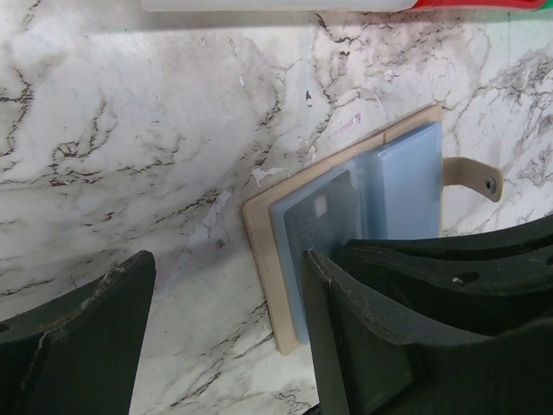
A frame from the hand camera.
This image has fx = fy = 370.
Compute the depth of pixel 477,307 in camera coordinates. ~14.6 centimetres
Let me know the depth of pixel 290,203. ~19.5 centimetres
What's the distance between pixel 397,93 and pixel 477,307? ~13.3 centimetres
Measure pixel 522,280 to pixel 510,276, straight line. ~0.6 centimetres
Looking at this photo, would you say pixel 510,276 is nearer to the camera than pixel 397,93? yes
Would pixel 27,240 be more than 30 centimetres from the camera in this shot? no
